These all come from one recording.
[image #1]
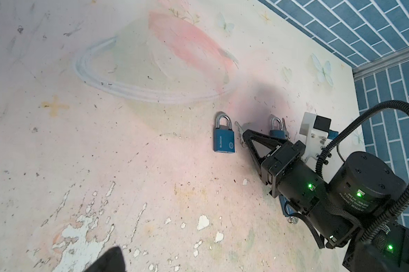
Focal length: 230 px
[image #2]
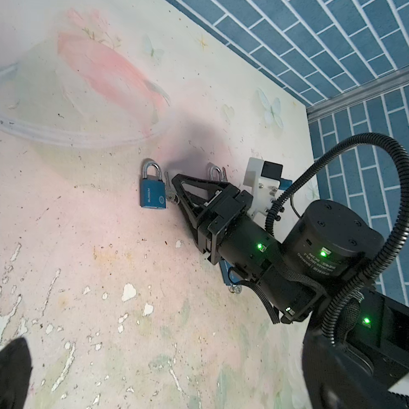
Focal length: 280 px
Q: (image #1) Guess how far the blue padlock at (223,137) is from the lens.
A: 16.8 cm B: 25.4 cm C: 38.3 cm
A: C
